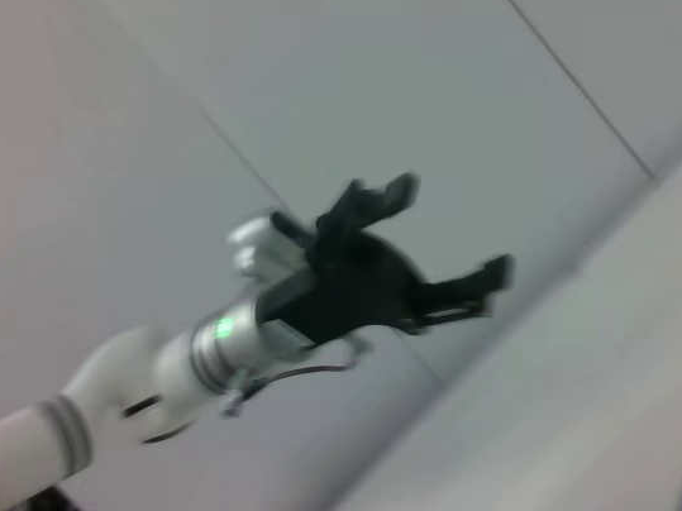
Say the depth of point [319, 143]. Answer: around 37.1 inches
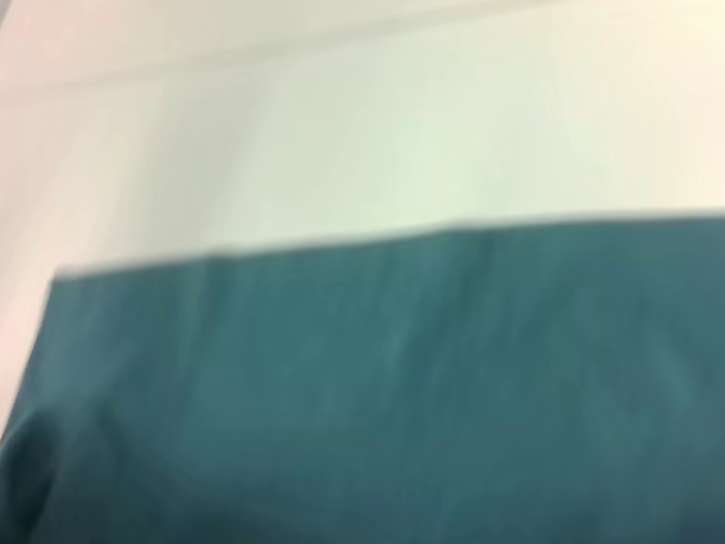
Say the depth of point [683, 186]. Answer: around 13.8 inches
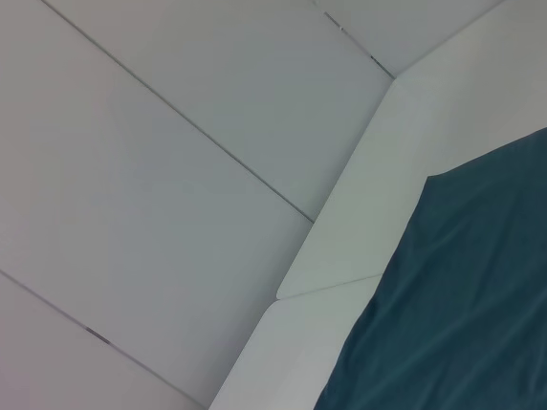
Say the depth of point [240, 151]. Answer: around 42.8 inches
